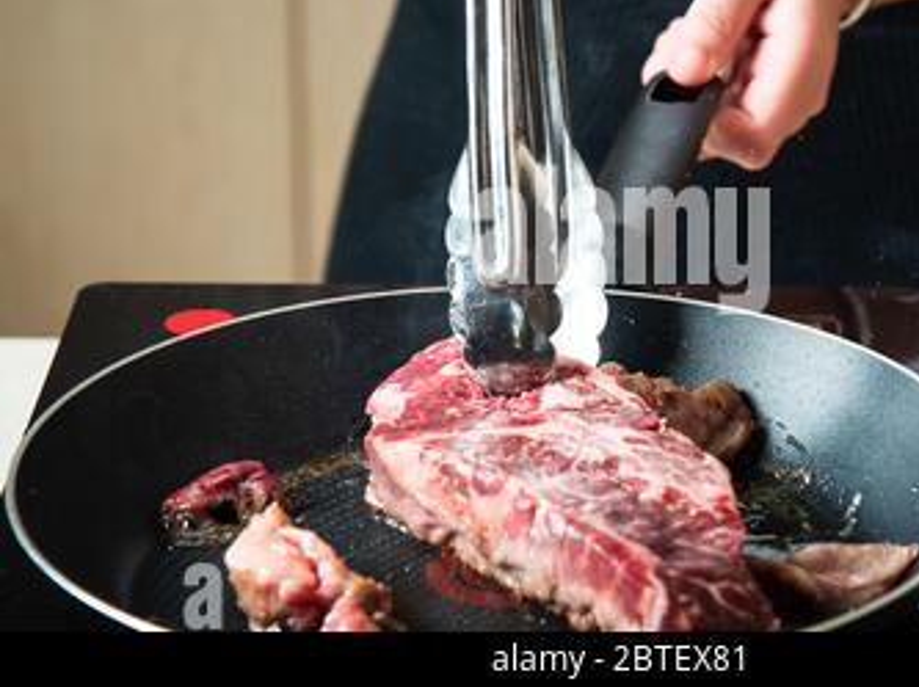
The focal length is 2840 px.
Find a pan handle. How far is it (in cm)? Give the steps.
Pixel: (660, 136)
Edges: (611, 197), (713, 81)
Size in the image = √((713 − 611)² + (197 − 81)²) = 154 px
Real size ≈ 5.7 cm
Depth = focal length × real size ÷ size in the image = 2840 × 5.7 ÷ 154 = 105.1 cm
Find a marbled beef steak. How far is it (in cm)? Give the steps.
Pixel: (564, 495)
Edges: (368, 404), (776, 622)
Size in the image = √((776 − 368)² + (622 − 404)²) = 463 px
Real size ≈ 15.7 cm
Depth = focal length × real size ÷ size in the image = 2840 × 15.7 ÷ 463 = 96.3 cm
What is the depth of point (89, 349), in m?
1.094
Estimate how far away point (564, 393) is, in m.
1.023
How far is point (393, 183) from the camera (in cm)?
143.7
